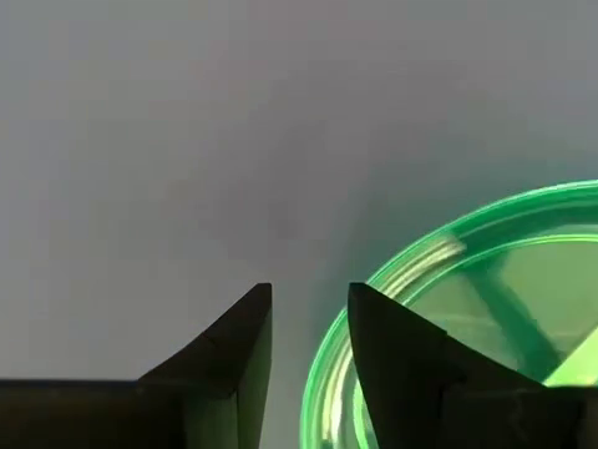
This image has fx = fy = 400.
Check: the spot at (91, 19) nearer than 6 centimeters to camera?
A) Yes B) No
B
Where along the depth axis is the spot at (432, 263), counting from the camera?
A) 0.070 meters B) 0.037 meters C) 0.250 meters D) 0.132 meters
D
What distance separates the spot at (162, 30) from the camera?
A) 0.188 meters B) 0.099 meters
B
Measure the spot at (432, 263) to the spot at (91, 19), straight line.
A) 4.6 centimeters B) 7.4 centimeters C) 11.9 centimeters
C
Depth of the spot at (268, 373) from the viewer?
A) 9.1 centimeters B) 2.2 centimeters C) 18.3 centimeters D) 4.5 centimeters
A
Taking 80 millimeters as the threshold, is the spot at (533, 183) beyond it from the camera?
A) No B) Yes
B
